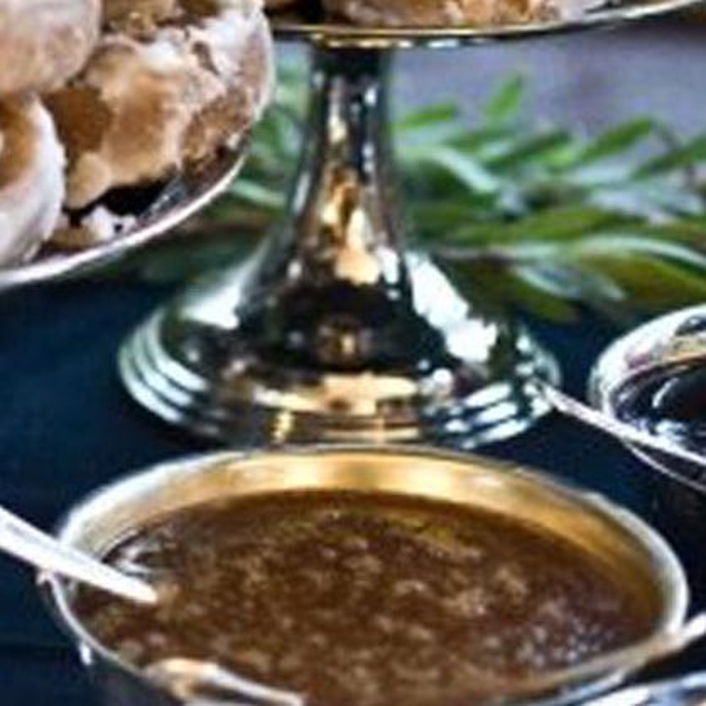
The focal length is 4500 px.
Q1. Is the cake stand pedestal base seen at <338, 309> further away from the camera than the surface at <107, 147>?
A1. Yes.

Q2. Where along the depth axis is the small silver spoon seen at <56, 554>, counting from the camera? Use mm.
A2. 984

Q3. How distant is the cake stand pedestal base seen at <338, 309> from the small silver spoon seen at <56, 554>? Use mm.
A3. 278

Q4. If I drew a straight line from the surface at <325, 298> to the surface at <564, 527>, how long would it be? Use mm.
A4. 235

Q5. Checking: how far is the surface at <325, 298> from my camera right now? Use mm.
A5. 1244

